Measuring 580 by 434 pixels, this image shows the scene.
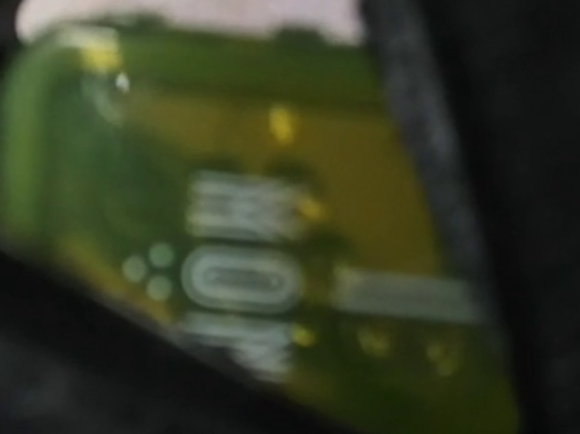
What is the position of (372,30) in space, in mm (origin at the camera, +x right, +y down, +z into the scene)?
(4, -9, 42)

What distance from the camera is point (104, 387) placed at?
0.039 meters

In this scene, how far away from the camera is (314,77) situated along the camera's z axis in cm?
4.6

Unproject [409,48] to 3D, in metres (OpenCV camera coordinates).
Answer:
(0.005, -0.007, 0.037)

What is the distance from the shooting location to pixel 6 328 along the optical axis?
1.49 inches

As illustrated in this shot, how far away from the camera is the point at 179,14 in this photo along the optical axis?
27.4 centimetres

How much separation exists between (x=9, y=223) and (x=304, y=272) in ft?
0.053

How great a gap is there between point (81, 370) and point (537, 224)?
0.021m

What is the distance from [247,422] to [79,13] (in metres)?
0.242

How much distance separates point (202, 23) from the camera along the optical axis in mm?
270

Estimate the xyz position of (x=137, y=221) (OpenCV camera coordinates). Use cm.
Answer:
(-0.8, 0.0, 4.7)

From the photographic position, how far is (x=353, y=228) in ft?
0.156

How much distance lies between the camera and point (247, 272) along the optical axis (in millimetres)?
48

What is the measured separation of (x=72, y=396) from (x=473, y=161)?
0.020m

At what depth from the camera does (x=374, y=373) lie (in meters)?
0.050

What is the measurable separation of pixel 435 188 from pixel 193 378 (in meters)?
0.015

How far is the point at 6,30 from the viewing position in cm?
8.1
